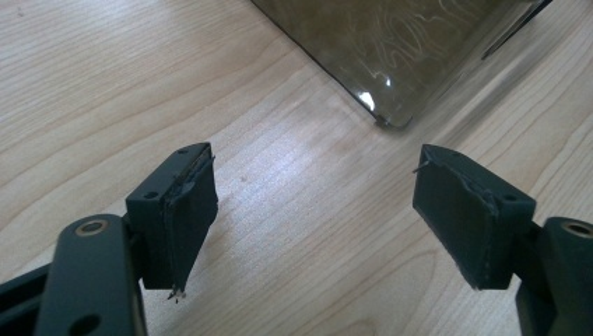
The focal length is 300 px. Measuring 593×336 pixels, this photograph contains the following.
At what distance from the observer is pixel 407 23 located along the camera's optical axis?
10.8 cm

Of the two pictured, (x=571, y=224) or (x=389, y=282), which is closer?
(x=571, y=224)

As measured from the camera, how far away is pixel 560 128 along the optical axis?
0.160 meters

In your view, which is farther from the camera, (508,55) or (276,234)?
(508,55)

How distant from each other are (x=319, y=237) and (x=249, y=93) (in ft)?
0.243

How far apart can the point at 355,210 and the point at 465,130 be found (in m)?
0.073

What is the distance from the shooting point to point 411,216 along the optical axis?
5.14 inches

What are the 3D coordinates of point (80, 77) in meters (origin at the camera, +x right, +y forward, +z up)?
(-0.098, 0.136, 0.041)

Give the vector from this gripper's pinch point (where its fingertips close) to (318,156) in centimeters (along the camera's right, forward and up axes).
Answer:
(0.5, 2.8, 0.1)

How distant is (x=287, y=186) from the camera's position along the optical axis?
0.423ft

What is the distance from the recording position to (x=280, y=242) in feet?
0.393

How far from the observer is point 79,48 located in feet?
0.465

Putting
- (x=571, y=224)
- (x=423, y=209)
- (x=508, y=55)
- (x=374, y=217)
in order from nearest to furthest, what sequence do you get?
(x=571, y=224), (x=423, y=209), (x=374, y=217), (x=508, y=55)

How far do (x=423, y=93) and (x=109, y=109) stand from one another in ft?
0.435

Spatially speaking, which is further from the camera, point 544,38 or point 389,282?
point 544,38

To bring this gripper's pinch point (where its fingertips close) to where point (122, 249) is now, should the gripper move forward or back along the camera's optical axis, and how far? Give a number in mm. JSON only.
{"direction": "back", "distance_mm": 47}

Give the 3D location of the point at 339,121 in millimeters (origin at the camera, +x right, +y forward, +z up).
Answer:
(20, 144, 22)

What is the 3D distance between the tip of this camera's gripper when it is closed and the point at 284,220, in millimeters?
32

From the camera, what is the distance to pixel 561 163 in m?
0.151

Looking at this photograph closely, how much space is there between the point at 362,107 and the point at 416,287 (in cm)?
8.4

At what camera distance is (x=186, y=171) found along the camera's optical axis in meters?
0.081

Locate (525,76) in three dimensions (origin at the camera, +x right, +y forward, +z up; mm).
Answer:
(130, 171, 52)

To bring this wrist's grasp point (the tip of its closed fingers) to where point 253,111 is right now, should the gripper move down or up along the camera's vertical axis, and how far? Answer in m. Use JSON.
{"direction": "up", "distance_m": 0.022}

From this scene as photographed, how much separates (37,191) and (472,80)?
209 mm

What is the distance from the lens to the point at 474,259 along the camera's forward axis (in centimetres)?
7.7

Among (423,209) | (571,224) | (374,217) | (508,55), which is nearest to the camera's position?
(571,224)

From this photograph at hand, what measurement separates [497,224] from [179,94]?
131 millimetres
